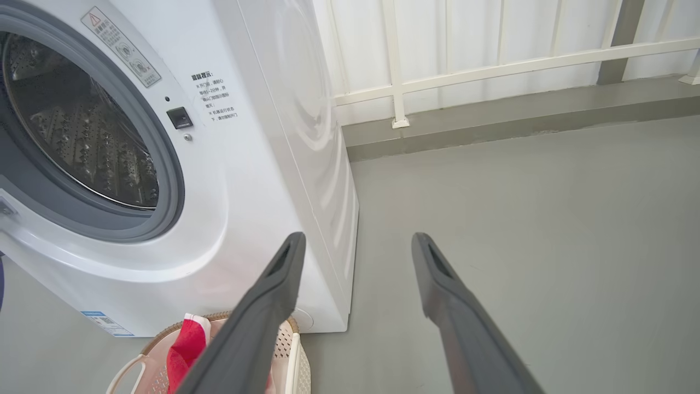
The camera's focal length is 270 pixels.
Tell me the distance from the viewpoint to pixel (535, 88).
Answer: 125.5 cm
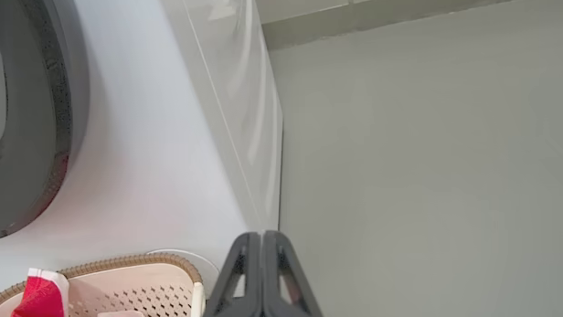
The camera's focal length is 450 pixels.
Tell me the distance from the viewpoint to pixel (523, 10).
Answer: 117.7 cm
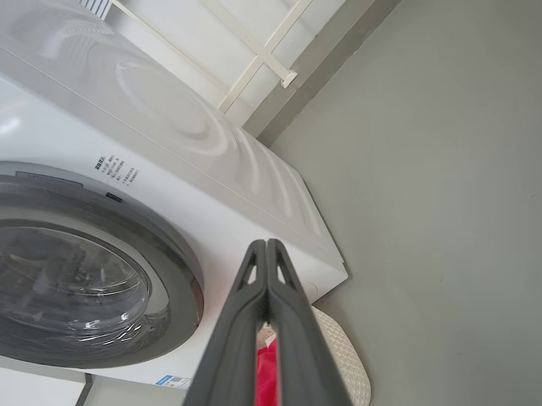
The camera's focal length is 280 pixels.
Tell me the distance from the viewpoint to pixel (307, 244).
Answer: 55.4 cm
